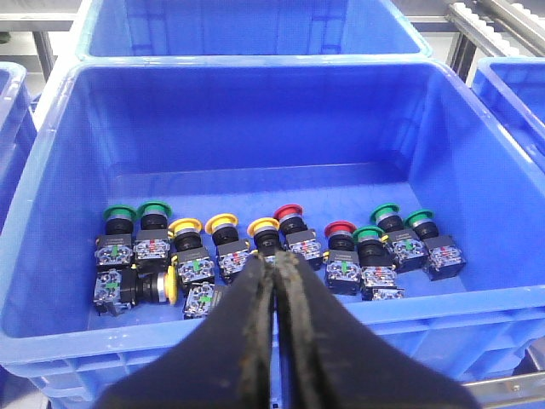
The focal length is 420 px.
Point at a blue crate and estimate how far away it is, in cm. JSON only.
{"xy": [318, 29], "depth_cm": 79.1}
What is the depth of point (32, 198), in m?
0.308
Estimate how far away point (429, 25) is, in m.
1.155
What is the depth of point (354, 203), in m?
0.548
